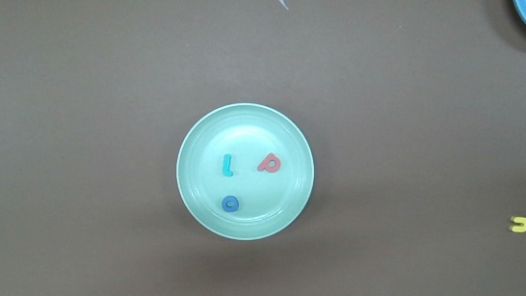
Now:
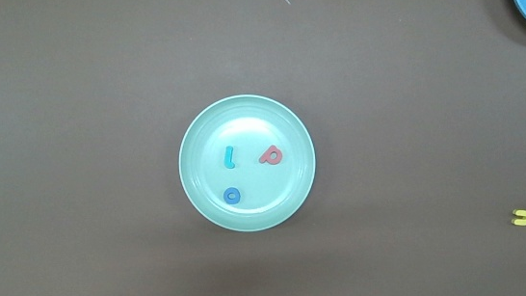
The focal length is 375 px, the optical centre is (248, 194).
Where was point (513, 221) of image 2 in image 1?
[511, 227]
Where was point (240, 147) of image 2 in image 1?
[238, 154]
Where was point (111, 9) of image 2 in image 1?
[106, 15]
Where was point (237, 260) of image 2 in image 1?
[236, 267]
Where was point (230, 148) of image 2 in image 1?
[228, 156]
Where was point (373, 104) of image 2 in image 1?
[372, 111]
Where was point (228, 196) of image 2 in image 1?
[227, 204]
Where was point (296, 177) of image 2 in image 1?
[294, 185]
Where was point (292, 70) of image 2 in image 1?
[290, 77]
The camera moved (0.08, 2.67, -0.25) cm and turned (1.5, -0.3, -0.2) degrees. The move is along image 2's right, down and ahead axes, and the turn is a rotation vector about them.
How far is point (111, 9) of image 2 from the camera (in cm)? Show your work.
In image 1: (106, 15)
Lens distortion: small
With the camera's turn undone = (106, 15) rotated by (-1.5, 0.3, 0.2) degrees = (111, 27)
Disparity in y = 27 - 9 = 18 px
Pixels from centre = 27 - 194 = -167 px
Depth = (focal length · move down - pixels from centre · move ahead) / disparity = (375 · 2.67 - (-167) · (-0.25)) / 18 = (1001.25 - 41.75) / 18 = 959.5 / 18 = 53.3 cm
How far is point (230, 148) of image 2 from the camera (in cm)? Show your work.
In image 1: (228, 156)
Lens distortion: small
With the camera's turn undone = (228, 156) rotated by (-1.5, 0.3, 0.2) degrees = (230, 166)
Disparity in y = 166 - 148 = 18 px
Pixels from centre = 166 - 194 = -28 px
Depth = (focal length · move down - pixels from centre · move ahead) / disparity = (375 · 2.67 - (-28) · (-0.25)) / 18 = (1001.25 - 7) / 18 = 994.25 / 18 = 55.2 cm
